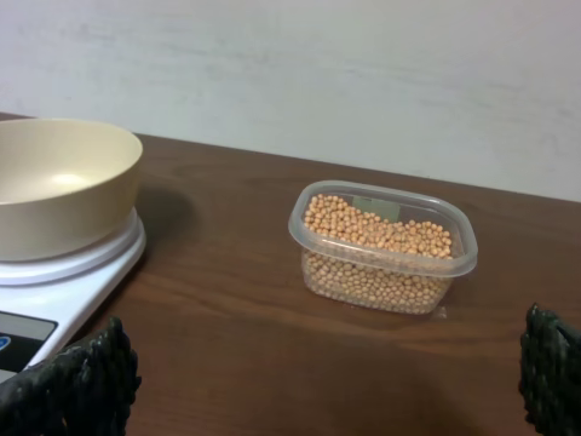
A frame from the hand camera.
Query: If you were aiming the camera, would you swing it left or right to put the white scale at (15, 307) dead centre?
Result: left
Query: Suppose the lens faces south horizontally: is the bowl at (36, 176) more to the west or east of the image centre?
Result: east
